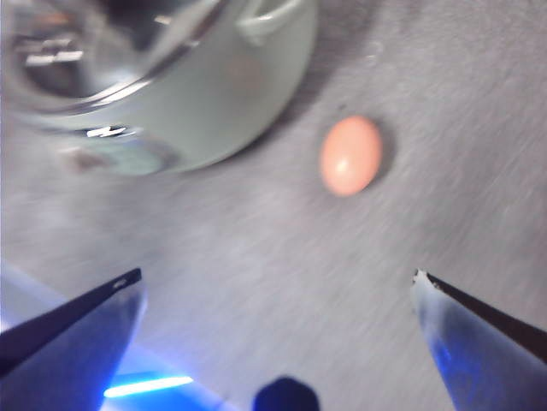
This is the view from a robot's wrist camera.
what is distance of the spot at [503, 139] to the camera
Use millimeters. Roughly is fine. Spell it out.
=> two hundred seventy-seven millimetres
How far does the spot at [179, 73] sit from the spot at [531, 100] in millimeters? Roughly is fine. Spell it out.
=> two hundred forty-three millimetres
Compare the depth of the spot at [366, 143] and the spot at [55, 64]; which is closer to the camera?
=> the spot at [366, 143]
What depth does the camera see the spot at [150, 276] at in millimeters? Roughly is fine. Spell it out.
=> three hundred forty-five millimetres
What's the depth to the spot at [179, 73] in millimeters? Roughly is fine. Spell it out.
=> two hundred twenty-two millimetres
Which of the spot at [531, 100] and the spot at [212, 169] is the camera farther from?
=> the spot at [212, 169]
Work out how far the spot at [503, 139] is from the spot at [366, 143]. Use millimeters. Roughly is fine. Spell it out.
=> ninety-eight millimetres
